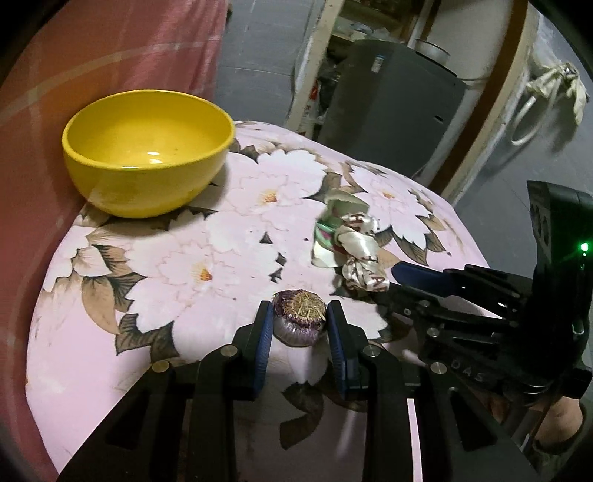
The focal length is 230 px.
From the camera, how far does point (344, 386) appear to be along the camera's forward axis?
66 mm

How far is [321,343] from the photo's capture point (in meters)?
0.123

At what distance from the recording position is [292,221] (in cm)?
18.2

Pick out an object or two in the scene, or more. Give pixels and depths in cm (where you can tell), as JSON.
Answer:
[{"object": "yellow bowl", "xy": [148, 148], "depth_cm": 17.3}, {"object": "green indicator light", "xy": [585, 246]}]

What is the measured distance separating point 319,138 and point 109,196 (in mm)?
1519

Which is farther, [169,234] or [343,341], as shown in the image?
[169,234]

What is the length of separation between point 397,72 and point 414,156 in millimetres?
482

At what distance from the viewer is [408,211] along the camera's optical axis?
0.708 ft

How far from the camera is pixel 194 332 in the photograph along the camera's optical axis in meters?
0.104

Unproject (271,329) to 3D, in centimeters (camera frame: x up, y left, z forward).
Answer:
(-4.0, 1.3, 11.0)

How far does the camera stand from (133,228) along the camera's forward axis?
13.1 cm

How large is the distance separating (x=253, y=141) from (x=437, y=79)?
109.6 centimetres

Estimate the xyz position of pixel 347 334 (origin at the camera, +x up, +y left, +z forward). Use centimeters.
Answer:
(-3.6, -2.1, 9.1)

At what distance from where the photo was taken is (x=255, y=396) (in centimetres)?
6.7

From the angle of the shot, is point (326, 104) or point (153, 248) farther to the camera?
point (326, 104)

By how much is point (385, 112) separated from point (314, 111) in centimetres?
63.3

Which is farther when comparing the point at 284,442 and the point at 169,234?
the point at 169,234

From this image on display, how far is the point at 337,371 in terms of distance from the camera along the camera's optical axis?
8.0cm
